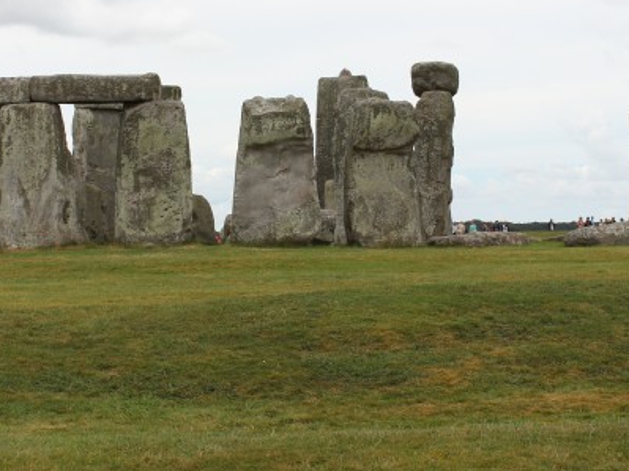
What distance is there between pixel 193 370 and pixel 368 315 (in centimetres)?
315

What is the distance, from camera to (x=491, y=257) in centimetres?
2708

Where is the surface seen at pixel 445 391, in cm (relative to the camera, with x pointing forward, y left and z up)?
(1671, -153, -183)

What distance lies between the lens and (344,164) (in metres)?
31.3

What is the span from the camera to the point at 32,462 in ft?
42.0

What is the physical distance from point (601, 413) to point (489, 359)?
216cm

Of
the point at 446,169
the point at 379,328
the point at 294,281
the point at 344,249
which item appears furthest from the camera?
the point at 446,169

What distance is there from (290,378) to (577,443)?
4.35 m

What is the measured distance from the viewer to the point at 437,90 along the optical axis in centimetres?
3585

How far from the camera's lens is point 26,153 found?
3111 cm

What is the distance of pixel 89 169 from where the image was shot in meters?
36.3

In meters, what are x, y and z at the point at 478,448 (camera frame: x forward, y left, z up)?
(13.40, -1.53, -2.00)

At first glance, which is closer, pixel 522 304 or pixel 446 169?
pixel 522 304

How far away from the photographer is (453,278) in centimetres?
2307

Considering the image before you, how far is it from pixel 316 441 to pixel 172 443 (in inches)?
55.6

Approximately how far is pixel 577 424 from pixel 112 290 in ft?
32.5

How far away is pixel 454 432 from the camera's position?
46.8 feet

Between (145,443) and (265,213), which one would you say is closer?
(145,443)

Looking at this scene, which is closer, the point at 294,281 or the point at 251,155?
the point at 294,281

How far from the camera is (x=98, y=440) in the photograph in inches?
552

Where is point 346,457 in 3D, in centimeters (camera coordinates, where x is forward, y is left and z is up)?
(1307, -29, -205)

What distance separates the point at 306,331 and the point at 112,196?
17049mm

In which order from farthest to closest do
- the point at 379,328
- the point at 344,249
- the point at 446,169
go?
the point at 446,169, the point at 344,249, the point at 379,328
